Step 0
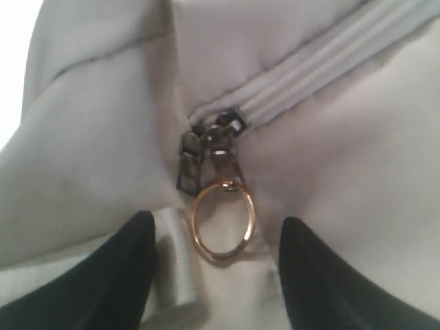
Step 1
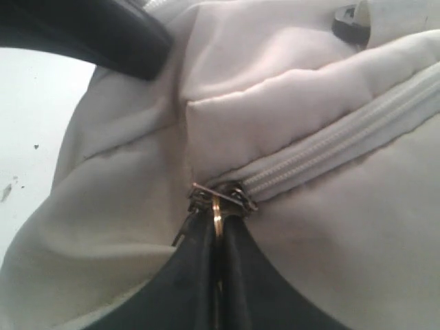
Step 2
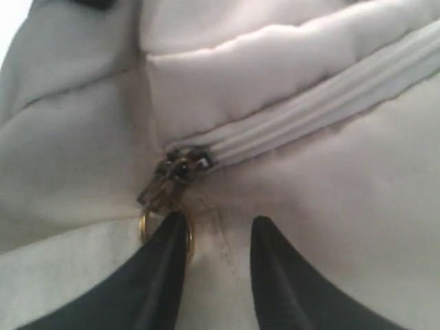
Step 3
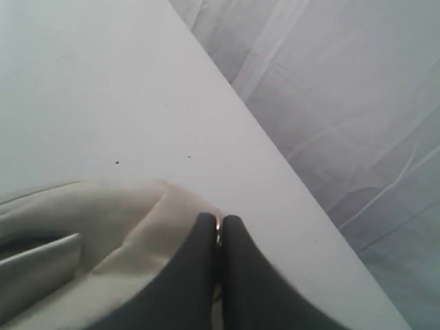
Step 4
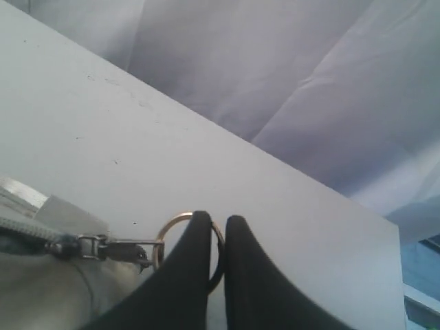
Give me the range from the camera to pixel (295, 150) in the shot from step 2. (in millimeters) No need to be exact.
129 mm
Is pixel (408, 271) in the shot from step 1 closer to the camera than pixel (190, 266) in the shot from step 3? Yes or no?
No
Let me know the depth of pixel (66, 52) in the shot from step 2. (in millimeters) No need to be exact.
124 mm
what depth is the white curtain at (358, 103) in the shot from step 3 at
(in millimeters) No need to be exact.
536 mm
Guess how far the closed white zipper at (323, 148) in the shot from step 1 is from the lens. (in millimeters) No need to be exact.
123 mm
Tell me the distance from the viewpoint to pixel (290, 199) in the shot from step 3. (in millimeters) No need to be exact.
510 mm
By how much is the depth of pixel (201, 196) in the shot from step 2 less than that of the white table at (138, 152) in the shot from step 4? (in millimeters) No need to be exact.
283 mm
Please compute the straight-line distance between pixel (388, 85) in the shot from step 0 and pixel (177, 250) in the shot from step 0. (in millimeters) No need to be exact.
88 mm
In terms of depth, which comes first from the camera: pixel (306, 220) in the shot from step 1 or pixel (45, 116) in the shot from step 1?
Pixel (306, 220) in the shot from step 1
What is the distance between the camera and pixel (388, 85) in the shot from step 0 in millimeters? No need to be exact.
112 mm
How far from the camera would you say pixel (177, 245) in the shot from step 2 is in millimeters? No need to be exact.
96 mm
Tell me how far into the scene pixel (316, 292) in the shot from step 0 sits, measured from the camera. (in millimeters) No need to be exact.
84 mm
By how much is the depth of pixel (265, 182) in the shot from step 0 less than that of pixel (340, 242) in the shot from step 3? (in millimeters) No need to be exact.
374 mm
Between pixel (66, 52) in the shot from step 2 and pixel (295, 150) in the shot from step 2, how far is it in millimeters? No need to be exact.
92 mm
